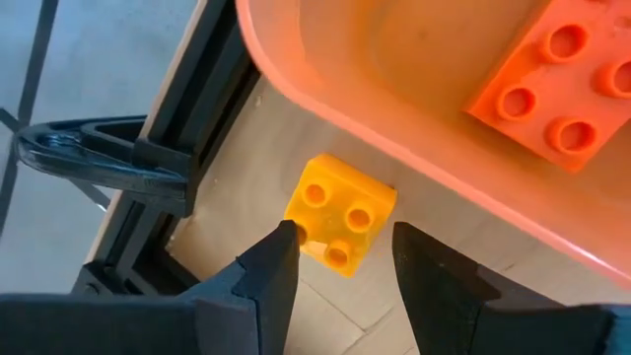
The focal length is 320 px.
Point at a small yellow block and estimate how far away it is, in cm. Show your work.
Position in the image: (340, 211)
Opposite edges: (309, 255), (359, 171)
Size in pixels = sqrt((359 - 309)^2 + (255 - 171)^2) = 98 px
True size: about 3.3 cm
Depth = focal length * true size / size in pixels = 320 * 3.3 / 98 = 10.8 cm
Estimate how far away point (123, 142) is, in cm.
12.0
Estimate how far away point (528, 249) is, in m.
0.108
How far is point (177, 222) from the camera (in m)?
0.146
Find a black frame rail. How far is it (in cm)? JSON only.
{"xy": [209, 87], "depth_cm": 11.4}
